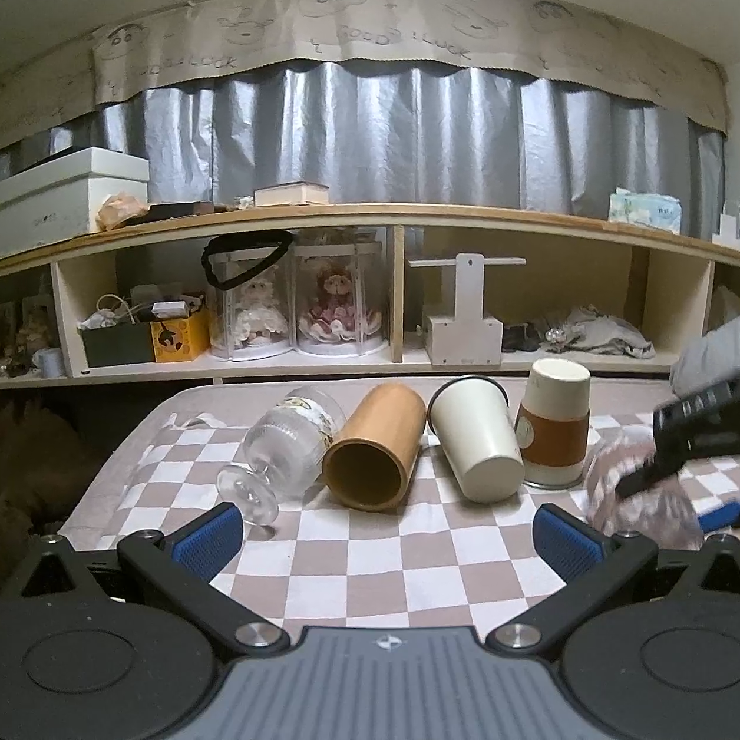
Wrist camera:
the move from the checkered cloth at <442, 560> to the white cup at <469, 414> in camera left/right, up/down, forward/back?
right: 3.2 cm, up: 10.5 cm, forward: 8.1 cm
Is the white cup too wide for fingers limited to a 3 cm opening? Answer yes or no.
yes
